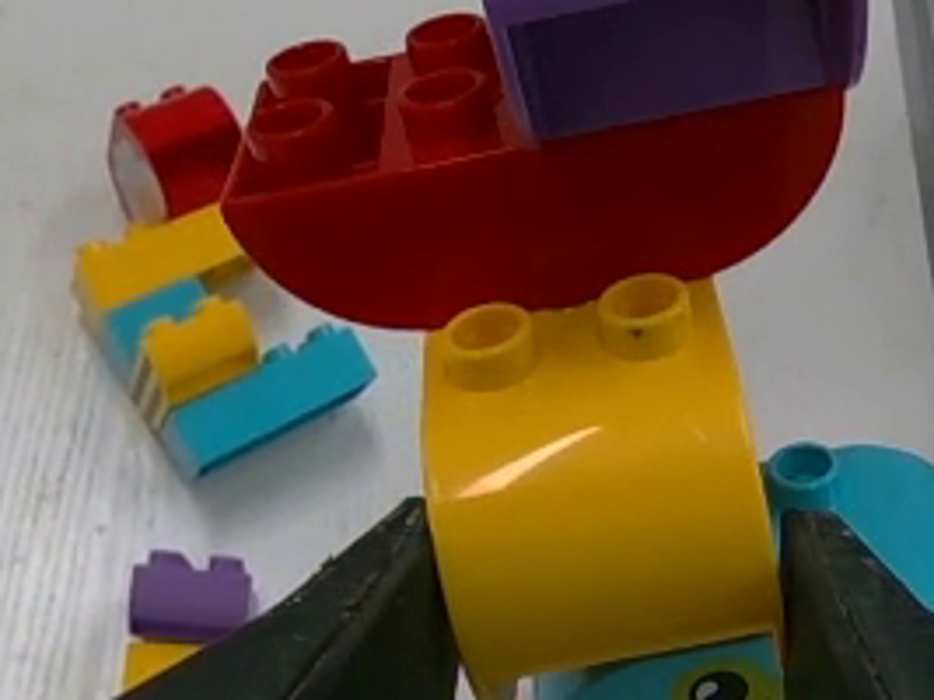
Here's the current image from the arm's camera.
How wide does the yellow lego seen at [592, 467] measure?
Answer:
The yellow lego seen at [592, 467] measures 3.1cm across.
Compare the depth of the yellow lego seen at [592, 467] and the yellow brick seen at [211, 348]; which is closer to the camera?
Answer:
Between the yellow lego seen at [592, 467] and the yellow brick seen at [211, 348], the lens is nearest to the yellow lego.
